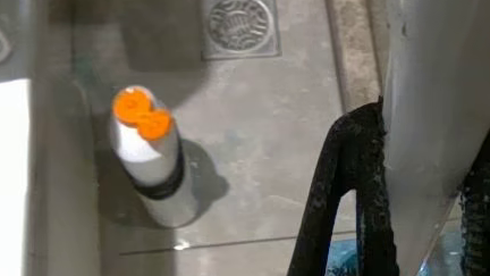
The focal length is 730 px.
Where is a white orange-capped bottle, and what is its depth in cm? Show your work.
Location: (146, 143)
Opposite edges: (126, 172), (181, 140)
Span in the image = √((181 - 126)² + (172 - 140)²) = 64 px
Actual span ≈ 5.7 cm
Distance from the camera = focal length · actual span / span in the image = 730 · 5.7 / 64 = 65.0 cm
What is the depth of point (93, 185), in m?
0.85
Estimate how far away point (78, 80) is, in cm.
91.4
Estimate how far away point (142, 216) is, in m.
0.87
